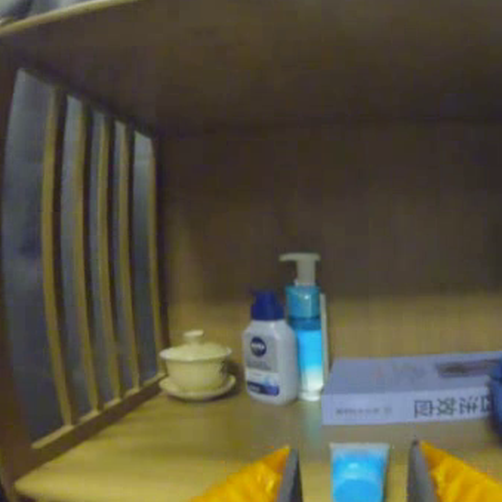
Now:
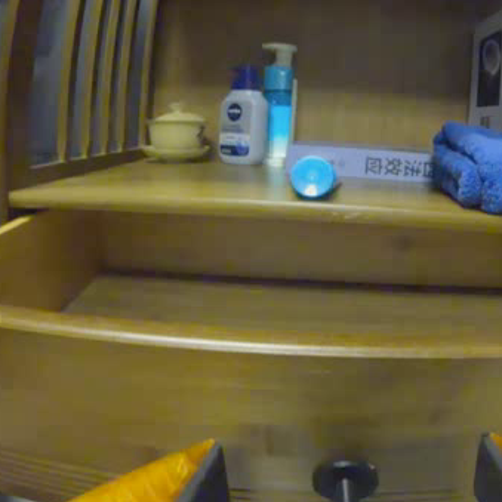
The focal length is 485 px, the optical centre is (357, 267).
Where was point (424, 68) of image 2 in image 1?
[463, 255]
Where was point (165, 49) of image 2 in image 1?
[171, 252]
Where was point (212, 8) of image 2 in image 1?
[218, 199]
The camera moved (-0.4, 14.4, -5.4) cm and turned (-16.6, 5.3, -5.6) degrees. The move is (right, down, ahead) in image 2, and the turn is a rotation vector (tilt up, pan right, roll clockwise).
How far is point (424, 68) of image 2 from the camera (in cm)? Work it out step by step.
Match in image 1: (463, 255)
Lens distortion: too large to triangulate
Depth by eye ≈ 64.4 cm
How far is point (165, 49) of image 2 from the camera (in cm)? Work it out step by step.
Match in image 1: (171, 252)
Lens distortion: too large to triangulate
Depth by eye ≈ 59.7 cm
